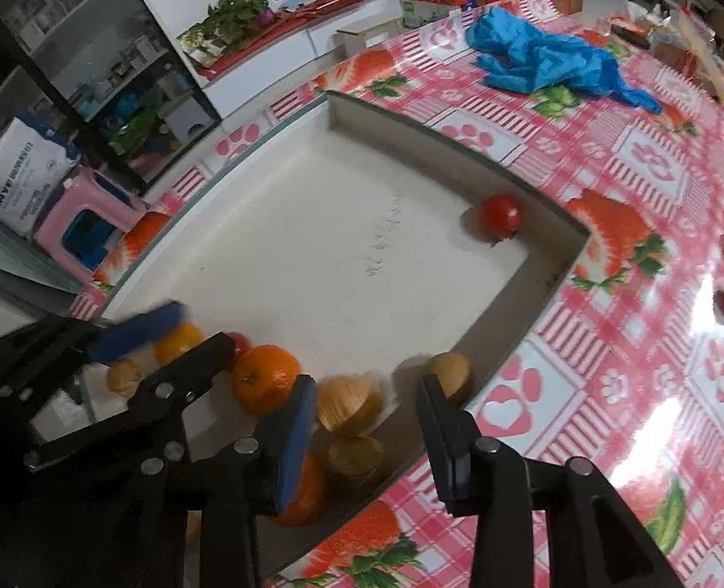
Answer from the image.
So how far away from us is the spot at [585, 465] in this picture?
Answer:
5.9 cm
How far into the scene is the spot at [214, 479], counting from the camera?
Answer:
6.3 cm
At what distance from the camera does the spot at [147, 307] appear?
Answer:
21.3 cm
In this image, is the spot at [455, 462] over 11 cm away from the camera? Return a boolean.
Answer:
False
